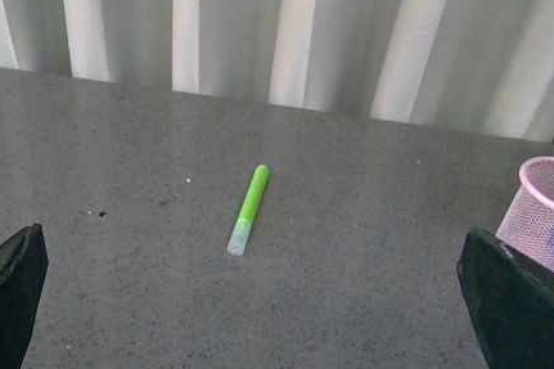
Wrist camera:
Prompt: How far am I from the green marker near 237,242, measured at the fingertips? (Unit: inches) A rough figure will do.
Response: 15 inches

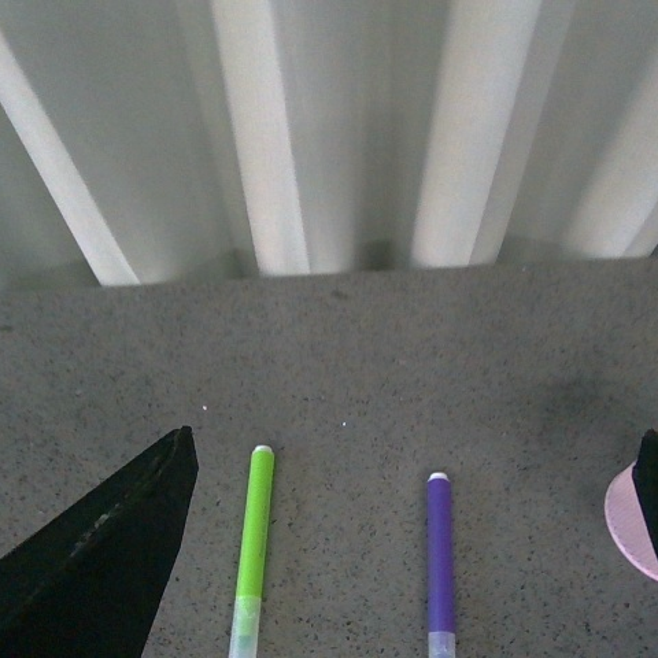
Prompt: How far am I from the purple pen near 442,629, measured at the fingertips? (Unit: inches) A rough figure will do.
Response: 10 inches

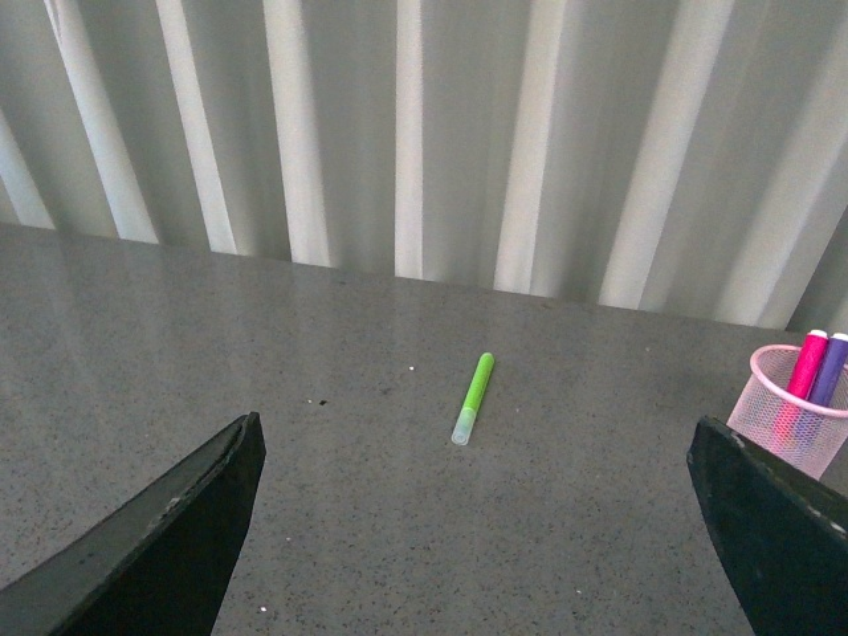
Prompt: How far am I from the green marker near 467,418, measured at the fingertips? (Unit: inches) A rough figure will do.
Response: 16 inches

